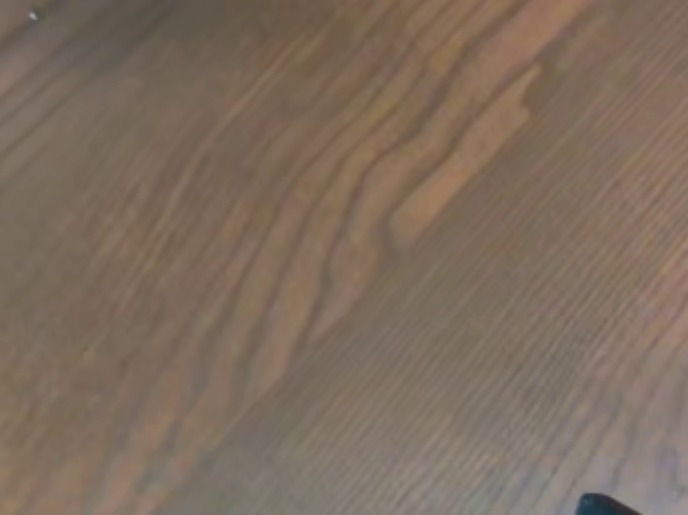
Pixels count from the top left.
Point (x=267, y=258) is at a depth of 390 millimeters.
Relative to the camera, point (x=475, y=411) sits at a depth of 377 millimeters.
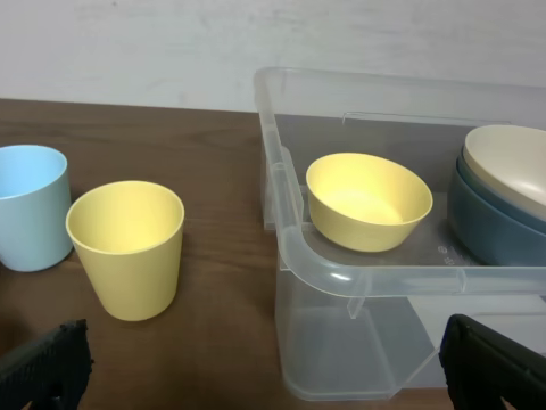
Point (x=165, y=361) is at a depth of 253 millimeters.
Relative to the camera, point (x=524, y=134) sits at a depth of 399 millimeters.
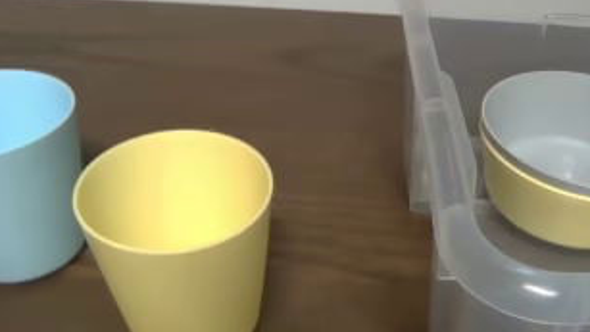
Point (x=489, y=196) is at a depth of 371 millimeters.
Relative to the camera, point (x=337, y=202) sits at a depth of 382 millimeters.
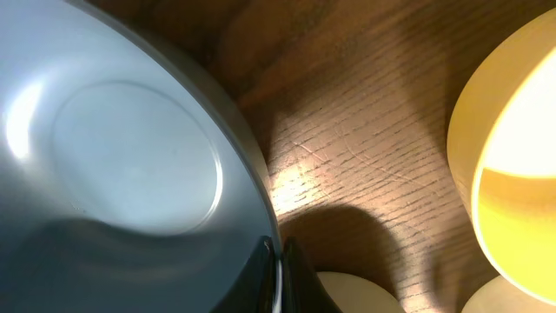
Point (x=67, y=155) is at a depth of 141 millimeters.
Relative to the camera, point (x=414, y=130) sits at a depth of 129 millimeters.
